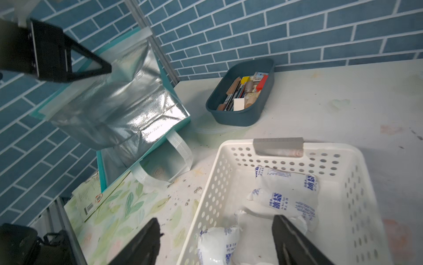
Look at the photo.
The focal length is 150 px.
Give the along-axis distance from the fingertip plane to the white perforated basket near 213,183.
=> Estimated 5.7 in.
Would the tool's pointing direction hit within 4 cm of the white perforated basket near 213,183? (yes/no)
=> No
